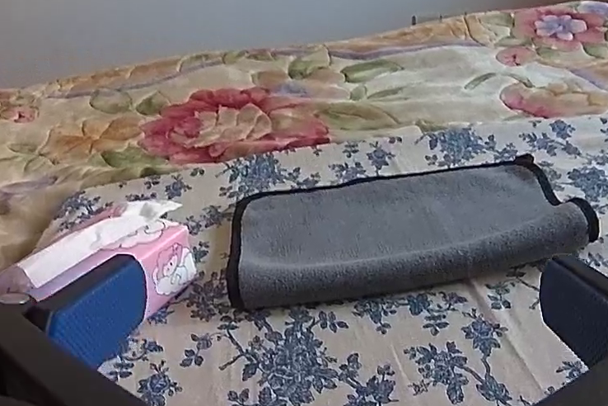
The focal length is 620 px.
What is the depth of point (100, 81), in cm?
101.7
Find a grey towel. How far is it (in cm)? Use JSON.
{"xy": [389, 233], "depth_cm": 51.2}
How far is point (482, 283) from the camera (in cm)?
44.7
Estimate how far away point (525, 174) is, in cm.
58.7
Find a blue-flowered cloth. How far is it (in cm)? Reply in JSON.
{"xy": [457, 356], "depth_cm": 37.5}
